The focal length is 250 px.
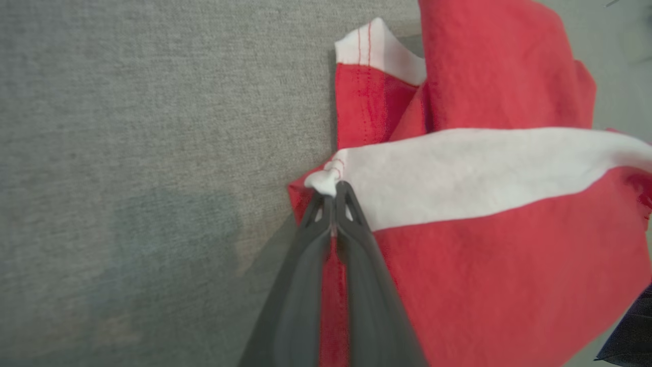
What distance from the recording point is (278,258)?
100 mm

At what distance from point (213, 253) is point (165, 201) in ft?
0.083

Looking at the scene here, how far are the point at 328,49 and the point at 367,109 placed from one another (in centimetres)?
3.8

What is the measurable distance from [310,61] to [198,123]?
59 mm

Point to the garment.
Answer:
(484, 229)

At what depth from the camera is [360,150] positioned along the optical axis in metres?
0.107

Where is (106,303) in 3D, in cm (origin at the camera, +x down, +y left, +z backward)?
(4.1, 7.1, -7.7)

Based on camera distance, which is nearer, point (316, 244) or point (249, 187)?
point (316, 244)

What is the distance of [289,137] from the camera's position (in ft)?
0.356

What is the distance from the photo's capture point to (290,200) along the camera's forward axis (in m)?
0.105

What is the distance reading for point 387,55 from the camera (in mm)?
118

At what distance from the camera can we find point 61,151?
0.078 meters

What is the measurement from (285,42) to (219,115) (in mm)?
48

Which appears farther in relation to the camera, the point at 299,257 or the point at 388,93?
the point at 388,93

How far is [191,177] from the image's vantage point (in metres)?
0.092

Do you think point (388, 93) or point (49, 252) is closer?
point (49, 252)

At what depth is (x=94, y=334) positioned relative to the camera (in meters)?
0.075

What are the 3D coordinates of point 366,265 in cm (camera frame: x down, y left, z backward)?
(2.4, -1.1, -6.6)
